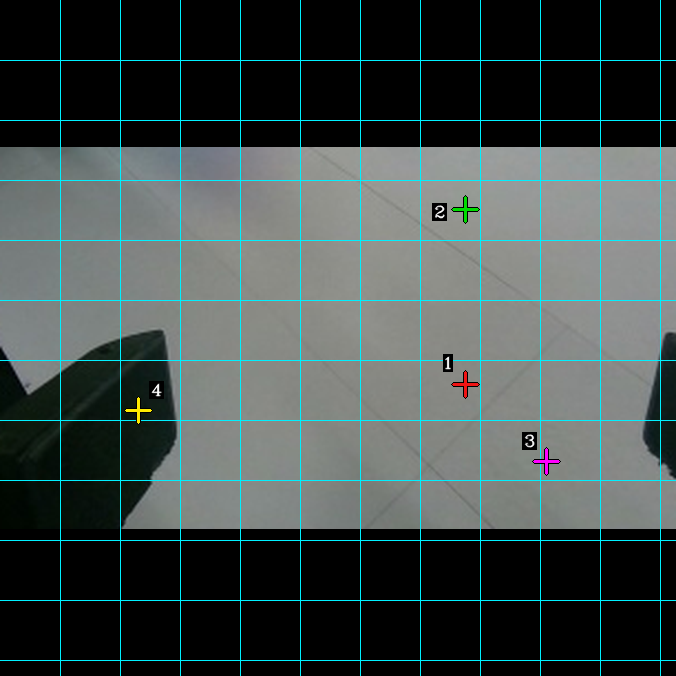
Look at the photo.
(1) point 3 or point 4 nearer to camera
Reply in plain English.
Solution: From the camera's viewpoint, the closer of point 3 and point 4 is point 4.
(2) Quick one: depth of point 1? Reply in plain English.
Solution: The distance from the camera to point 1 is 0.208 meters.
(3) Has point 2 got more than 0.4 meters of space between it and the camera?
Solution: No.
